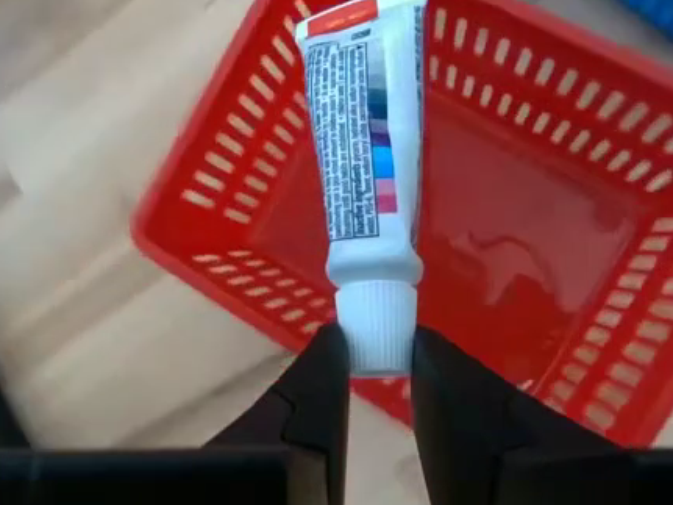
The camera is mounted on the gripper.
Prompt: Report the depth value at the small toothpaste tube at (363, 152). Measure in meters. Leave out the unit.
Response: 0.104

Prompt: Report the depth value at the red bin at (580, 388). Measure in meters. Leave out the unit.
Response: 0.150

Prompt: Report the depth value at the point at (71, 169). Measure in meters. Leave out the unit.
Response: 0.218

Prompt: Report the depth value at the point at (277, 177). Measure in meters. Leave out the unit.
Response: 0.191

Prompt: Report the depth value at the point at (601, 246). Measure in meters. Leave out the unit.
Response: 0.177

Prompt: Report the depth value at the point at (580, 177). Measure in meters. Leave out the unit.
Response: 0.178

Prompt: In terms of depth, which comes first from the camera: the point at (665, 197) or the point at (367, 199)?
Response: point at (367, 199)

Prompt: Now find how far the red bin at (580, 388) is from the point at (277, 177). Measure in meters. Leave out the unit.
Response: 0.124

